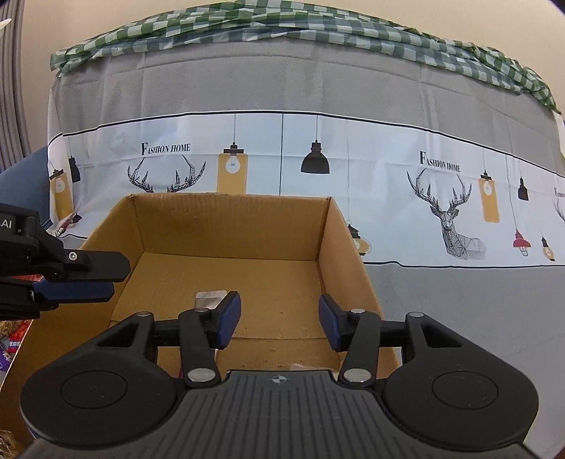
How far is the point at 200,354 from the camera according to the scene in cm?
6.6

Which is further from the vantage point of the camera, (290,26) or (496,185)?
(496,185)

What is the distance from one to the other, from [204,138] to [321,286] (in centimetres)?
37.8

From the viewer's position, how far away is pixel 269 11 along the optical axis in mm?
426

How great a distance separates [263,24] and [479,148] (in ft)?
1.919

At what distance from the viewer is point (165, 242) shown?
0.364 m

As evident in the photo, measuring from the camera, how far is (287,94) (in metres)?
0.481

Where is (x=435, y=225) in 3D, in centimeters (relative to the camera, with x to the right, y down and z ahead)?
(32.5, -2.4, 48.4)

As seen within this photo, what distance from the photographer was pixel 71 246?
1.316 ft

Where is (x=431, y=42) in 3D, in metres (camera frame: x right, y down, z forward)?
(0.370, -0.474, 0.433)

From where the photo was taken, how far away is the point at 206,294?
31.6 cm

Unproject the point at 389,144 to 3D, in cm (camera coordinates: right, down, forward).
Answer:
(23.1, -19.5, 50.0)

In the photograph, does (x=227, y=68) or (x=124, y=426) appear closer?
(x=124, y=426)

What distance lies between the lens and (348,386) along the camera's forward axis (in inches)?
2.12

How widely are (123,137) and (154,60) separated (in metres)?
0.189

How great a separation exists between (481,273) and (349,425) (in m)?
0.531

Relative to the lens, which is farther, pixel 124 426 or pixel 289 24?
pixel 289 24

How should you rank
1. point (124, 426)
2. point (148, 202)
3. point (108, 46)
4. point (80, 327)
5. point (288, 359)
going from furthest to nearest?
point (108, 46) > point (148, 202) > point (288, 359) > point (80, 327) > point (124, 426)

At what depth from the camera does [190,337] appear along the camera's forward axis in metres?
0.075

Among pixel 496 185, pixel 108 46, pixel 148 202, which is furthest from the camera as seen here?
pixel 496 185

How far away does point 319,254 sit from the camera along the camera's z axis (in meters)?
0.373

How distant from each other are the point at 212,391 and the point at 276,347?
232mm

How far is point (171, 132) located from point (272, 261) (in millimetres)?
359
